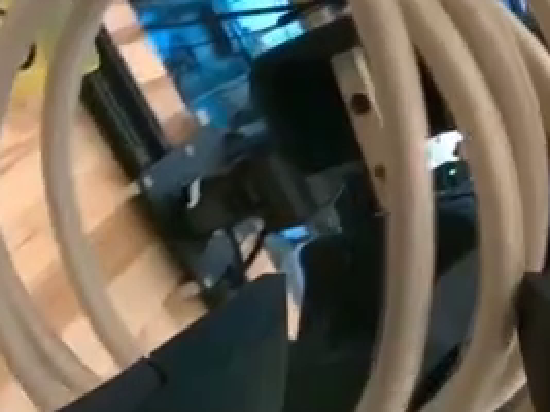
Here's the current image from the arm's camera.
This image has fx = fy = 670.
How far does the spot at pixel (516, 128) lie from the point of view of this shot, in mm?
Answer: Roughly 105 millimeters
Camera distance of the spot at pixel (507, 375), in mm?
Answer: Roughly 110 millimeters
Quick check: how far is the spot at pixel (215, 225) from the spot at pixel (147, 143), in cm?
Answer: Roughly 10.5 centimeters
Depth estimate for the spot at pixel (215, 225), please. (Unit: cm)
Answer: Roughly 63.1 centimeters
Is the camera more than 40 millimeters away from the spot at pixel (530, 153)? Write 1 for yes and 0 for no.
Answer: 1
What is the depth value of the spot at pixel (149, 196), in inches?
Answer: Roughly 24.2 inches
